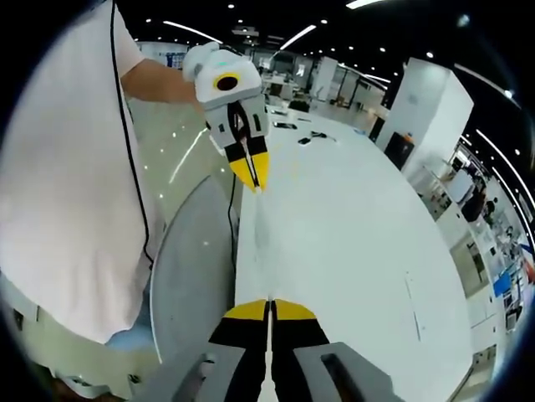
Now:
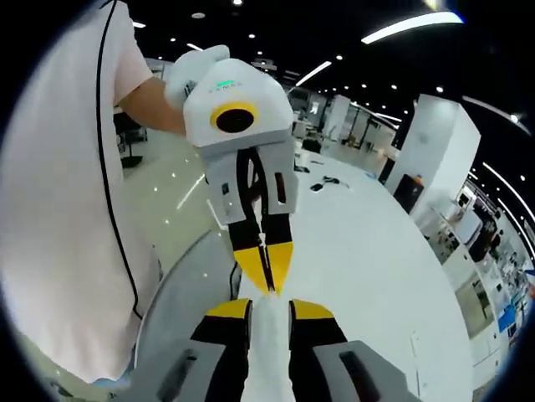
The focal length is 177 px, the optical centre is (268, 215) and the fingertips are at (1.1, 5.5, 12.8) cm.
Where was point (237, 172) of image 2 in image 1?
[228, 117]
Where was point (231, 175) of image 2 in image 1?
[225, 118]
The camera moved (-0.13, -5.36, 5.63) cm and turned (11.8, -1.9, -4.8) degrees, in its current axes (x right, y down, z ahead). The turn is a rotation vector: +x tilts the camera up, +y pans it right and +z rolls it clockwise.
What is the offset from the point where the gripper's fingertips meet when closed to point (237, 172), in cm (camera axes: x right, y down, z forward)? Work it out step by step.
In image 1: (228, 117)
Lens distortion: too large to triangulate
Estimated depth ≈ 14.2 cm
Right of the camera = (x - centre x) · depth / focal length = (237 - 268) · 14.2 / 177 = -2.5 cm
Down from the camera = (y - centre y) · depth / focal length = (172 - 215) · 14.2 / 177 = -3.4 cm
Offset = (right, down, depth) - fingertips = (-2.5, -3.4, 14.2) - (1.1, 5.5, 12.8) = (-3.6, -8.9, 1.4) cm
Is that point where the fingertips would close? no
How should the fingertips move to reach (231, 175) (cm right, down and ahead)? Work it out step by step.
In image 1: (225, 118)
Lens distortion: too large to triangulate
Estimated depth ≈ 14.0 cm
Right of the camera = (x - centre x) · depth / focal length = (231 - 268) · 14.0 / 177 = -2.9 cm
Down from the camera = (y - centre y) · depth / focal length = (175 - 215) · 14.0 / 177 = -3.2 cm
Offset = (right, down, depth) - fingertips = (-2.9, -3.2, 14.0) - (1.1, 5.5, 12.8) = (-4.0, -8.7, 1.2) cm
Is that point where the fingertips would close? no
